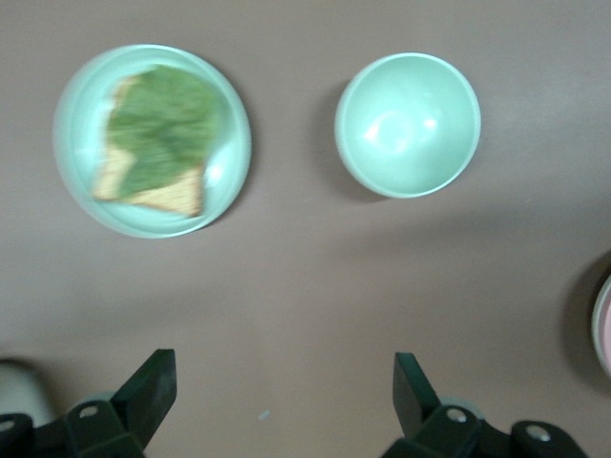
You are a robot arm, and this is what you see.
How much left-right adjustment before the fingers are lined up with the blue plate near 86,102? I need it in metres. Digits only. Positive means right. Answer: -0.228
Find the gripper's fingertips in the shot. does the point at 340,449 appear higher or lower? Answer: lower
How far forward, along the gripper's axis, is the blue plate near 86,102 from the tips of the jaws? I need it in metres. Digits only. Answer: 0.244
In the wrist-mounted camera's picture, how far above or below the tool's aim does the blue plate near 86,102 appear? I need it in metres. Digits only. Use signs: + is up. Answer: 0.181
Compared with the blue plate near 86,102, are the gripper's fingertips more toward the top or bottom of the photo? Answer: bottom
